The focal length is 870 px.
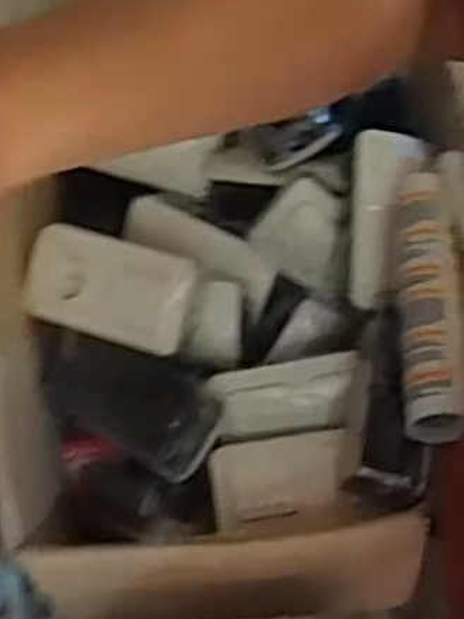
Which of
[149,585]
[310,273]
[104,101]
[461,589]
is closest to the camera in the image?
[104,101]

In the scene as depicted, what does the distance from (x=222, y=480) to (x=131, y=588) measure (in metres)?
0.112

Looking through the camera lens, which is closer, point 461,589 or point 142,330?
point 461,589

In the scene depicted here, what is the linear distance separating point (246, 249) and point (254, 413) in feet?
0.552

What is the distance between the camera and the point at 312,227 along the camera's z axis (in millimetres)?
769

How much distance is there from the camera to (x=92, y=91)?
284 millimetres

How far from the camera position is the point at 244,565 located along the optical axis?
0.630m

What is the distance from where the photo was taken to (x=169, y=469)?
0.705m

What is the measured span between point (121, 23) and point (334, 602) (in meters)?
0.536

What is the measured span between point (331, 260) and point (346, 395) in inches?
5.11

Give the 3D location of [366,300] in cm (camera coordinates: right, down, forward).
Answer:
(10.9, -0.7, 70.5)

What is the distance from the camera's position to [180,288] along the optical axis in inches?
28.54

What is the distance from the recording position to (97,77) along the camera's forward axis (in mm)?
286

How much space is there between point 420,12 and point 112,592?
1.568ft

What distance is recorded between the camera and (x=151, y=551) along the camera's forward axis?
1.994ft

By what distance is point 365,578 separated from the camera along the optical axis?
2.162ft

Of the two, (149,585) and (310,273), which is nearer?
(149,585)

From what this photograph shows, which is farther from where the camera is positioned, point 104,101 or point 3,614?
point 3,614

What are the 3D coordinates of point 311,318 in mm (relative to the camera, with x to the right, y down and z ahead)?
(71, 9, 775)

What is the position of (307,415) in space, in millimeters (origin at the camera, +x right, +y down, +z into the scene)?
(64, 90, 732)

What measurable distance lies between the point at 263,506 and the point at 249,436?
63 mm

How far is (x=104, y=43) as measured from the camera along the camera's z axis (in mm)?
290

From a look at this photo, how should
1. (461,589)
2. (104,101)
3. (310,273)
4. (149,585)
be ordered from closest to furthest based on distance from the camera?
(104,101)
(461,589)
(149,585)
(310,273)
